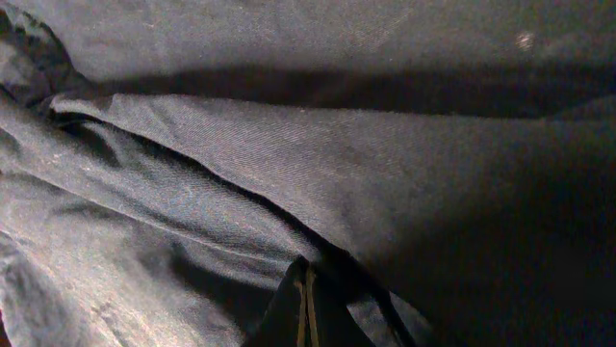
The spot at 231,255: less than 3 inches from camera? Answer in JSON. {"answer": false}
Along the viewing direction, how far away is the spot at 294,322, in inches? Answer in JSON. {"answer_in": 2.4}
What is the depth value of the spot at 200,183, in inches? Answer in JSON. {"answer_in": 4.4}
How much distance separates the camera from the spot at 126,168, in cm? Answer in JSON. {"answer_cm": 12.7}
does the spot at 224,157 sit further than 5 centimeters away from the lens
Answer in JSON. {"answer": true}
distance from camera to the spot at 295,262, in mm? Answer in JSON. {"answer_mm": 90}
